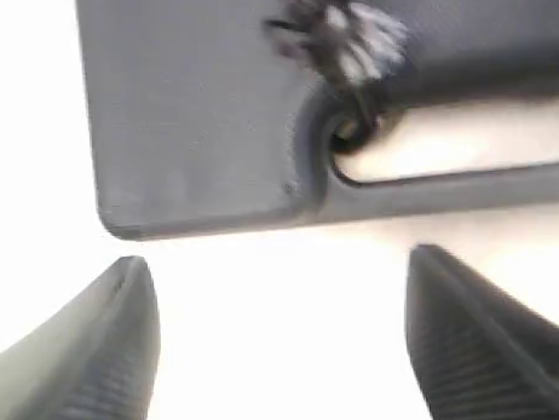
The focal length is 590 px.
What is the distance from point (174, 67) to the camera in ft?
0.88

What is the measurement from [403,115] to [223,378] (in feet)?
0.47

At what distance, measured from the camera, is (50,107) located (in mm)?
296

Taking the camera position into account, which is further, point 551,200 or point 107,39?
point 107,39

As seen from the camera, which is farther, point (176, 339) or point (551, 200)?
point (176, 339)

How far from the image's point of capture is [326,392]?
0.27 m

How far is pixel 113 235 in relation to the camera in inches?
11.20

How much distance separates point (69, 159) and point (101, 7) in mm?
75

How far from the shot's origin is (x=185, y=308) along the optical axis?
0.28m

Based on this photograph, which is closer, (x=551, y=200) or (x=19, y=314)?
(x=551, y=200)

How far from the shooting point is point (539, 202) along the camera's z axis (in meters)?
0.23

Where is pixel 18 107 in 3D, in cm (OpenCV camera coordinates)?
(-13.3, -5.3, 30.1)

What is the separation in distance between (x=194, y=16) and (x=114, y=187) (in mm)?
87

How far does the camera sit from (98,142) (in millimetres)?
280

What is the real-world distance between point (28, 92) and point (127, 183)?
0.254ft

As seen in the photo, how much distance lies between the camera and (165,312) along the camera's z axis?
0.28m

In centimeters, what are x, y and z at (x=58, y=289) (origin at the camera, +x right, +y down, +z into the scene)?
(-11.0, 3.9, 30.1)

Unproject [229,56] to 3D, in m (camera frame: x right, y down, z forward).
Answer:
(-0.022, -0.068, 0.259)

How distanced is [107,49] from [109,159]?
0.05m

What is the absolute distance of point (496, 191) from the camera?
0.23m

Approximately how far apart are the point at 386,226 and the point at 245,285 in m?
0.07
